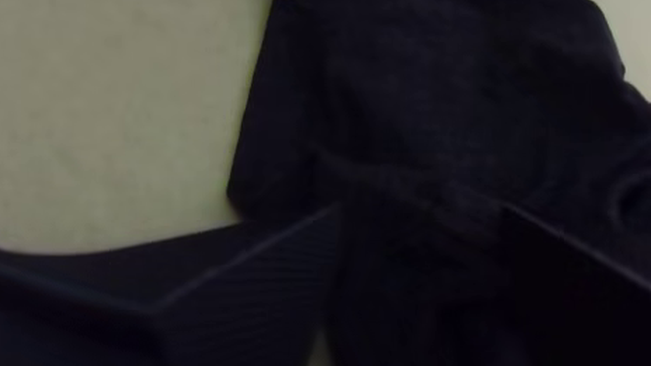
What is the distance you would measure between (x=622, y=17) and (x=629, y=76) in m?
0.06

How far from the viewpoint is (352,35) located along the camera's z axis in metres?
0.17

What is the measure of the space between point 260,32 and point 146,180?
73mm

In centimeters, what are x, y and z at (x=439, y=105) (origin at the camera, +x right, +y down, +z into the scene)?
(4.1, -2.8, 16.8)

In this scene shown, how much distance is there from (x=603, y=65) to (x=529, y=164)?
5.4 centimetres

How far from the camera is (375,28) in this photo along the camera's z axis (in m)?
0.18

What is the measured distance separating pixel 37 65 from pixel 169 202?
0.228ft

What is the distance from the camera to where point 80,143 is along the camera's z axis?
14.2 cm

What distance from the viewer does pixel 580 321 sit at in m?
0.07

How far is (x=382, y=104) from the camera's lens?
0.16 metres

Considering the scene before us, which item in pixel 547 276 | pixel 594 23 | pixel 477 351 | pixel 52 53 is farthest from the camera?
pixel 594 23

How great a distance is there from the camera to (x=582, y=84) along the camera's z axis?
0.534 ft

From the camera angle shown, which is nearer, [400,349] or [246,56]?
[400,349]

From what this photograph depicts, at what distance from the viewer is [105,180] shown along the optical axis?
14.1cm

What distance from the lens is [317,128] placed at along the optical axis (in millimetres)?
164

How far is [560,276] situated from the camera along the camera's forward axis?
2.95 inches

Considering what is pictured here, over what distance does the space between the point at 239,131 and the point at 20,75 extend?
0.08 metres

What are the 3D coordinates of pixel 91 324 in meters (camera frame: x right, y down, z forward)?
(-0.025, 0.016, 0.046)

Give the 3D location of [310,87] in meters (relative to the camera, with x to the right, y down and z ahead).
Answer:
(-0.005, -0.033, 0.168)

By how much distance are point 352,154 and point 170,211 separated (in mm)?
62

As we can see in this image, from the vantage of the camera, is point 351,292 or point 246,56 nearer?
point 351,292

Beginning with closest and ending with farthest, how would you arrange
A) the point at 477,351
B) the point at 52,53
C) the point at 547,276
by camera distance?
the point at 547,276 → the point at 477,351 → the point at 52,53
